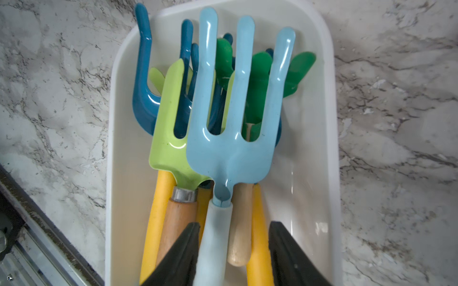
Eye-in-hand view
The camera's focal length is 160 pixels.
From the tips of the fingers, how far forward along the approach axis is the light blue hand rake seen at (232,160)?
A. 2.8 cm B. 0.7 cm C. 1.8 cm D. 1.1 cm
A
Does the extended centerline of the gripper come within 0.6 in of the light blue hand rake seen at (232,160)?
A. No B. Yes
A
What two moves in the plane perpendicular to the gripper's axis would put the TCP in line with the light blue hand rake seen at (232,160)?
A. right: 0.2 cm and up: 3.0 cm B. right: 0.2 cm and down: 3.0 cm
A
